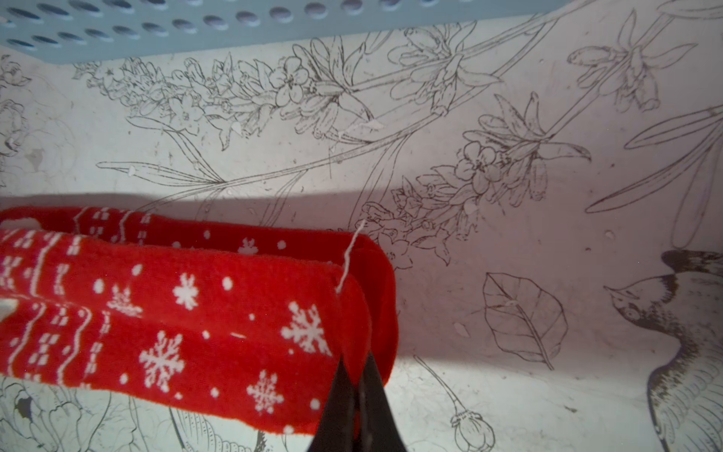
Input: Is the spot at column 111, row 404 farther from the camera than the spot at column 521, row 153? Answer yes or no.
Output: yes
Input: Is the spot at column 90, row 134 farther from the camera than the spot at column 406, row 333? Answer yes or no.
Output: yes
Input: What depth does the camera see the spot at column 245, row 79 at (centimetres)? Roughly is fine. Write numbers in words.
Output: thirteen centimetres
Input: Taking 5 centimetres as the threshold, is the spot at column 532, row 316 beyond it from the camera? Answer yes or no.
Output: yes
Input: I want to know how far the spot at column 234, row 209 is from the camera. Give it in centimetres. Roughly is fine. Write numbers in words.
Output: fourteen centimetres
